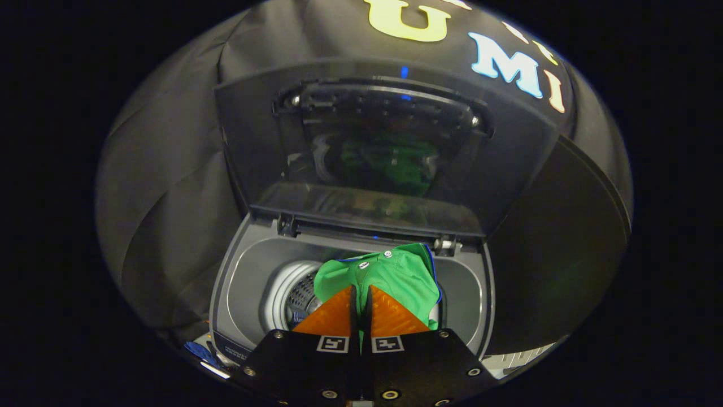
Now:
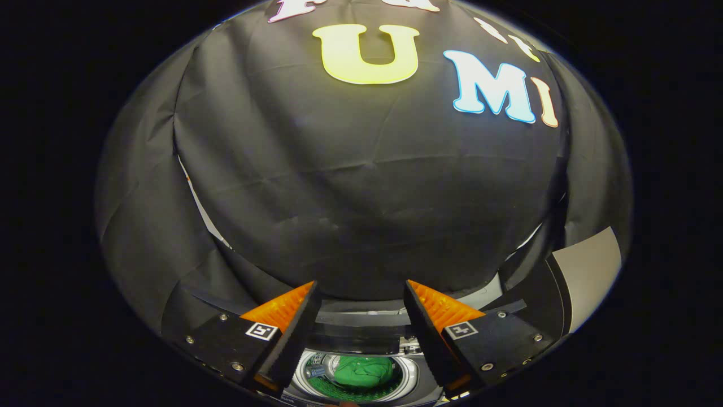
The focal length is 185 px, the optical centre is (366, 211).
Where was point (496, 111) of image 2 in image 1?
[507, 80]
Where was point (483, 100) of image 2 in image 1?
[498, 70]
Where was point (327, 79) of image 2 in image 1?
[370, 28]
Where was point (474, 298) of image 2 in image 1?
hidden
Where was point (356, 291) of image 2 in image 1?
hidden
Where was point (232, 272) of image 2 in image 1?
[230, 181]
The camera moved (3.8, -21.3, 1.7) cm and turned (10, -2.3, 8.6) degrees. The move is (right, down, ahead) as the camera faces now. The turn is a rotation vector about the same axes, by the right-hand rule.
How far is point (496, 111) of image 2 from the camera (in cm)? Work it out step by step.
Same point in image 1: (507, 80)
Lens distortion: too large to triangulate
Depth ≈ 42.4 cm
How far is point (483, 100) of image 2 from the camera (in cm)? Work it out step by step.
Same point in image 1: (498, 70)
Lens distortion: too large to triangulate
Depth ≈ 41.2 cm
